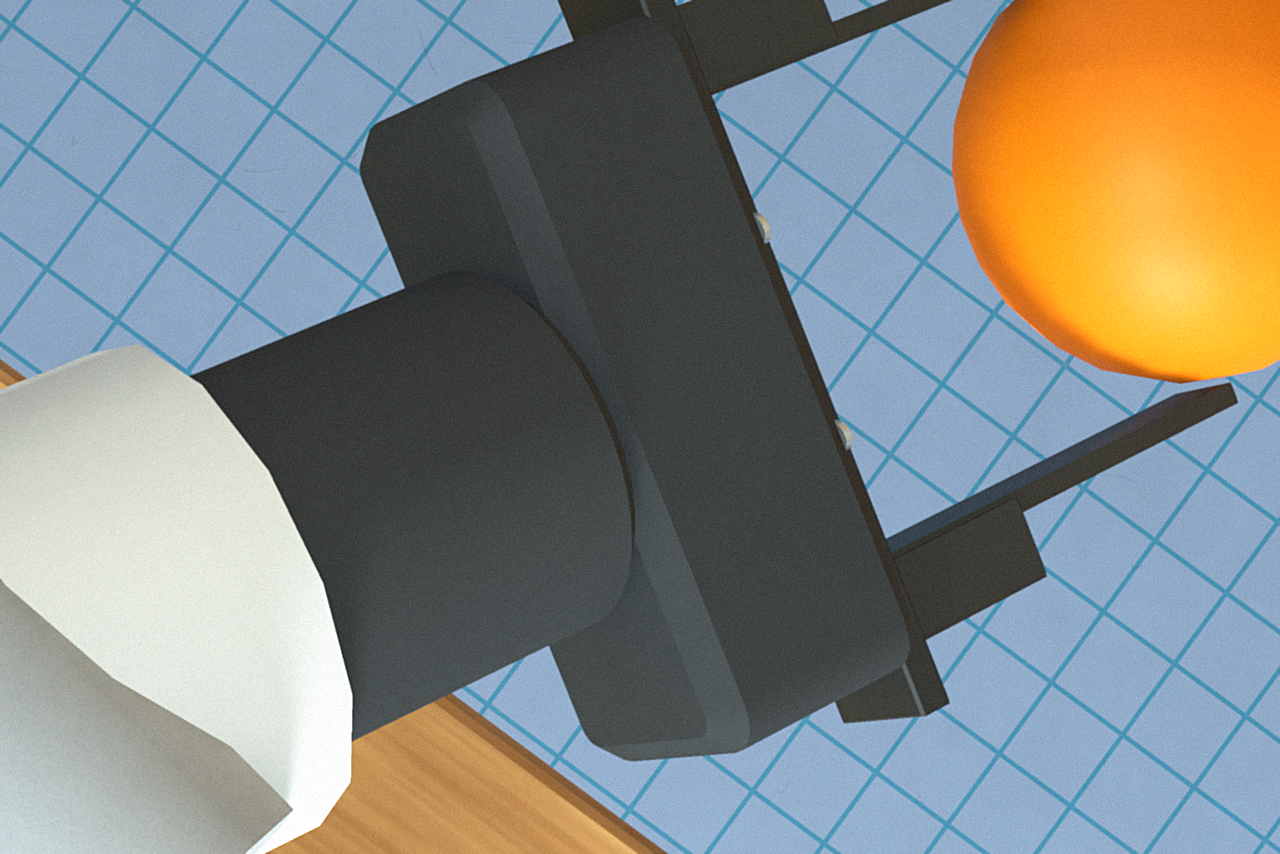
[request] is the point at (745, 165) closer than 300 centimetres to the camera
True or false?
[reply] true
[request] How far off is the point at (1177, 140) from whoever took this picture? No need to be exact. Don't use digits.
[reply] fifty-four centimetres
[request] Camera distance of the point at (1129, 260)? No need to be exact. Don't use digits.
[reply] fifty-four centimetres
[request] Between the point at (20, 543) and the point at (1181, 614), what's closest to the camera?
[reply] the point at (20, 543)
